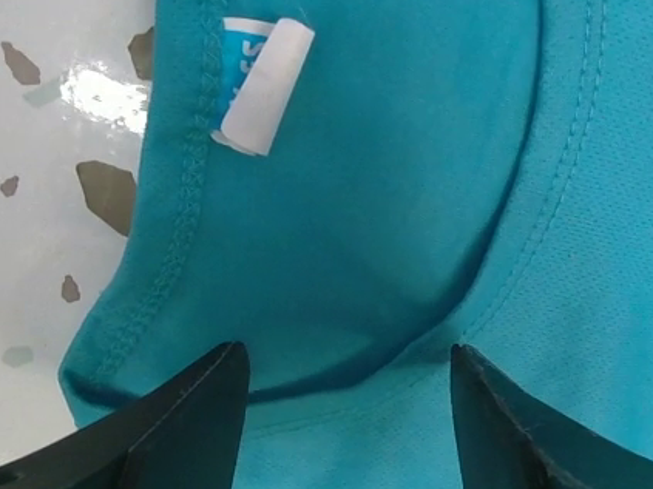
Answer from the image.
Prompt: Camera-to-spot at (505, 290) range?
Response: 14.7 centimeters.

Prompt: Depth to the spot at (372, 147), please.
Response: 13.1 centimeters.

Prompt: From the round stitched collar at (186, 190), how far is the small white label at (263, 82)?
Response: 2.9 centimeters.

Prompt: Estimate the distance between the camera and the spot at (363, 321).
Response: 14.9 centimeters.

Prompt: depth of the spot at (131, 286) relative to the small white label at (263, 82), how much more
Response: 2.0 centimeters.

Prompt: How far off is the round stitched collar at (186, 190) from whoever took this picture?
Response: 13.1 centimeters.

